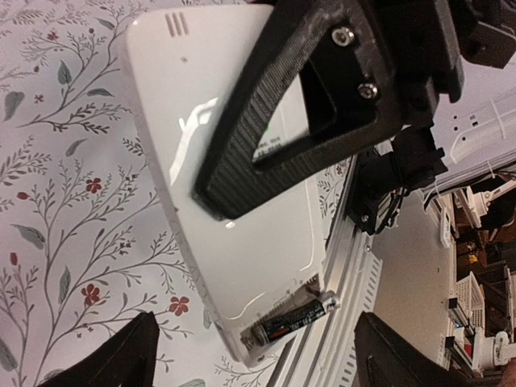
Depth-wise, along the approach, the battery seen at (280, 326) lies in front of the fingers by 1.1 centimeters.
Seen from the wrist camera, the battery seen at (280, 326) is offset from the fingertips by 1.0 centimeters to the right.
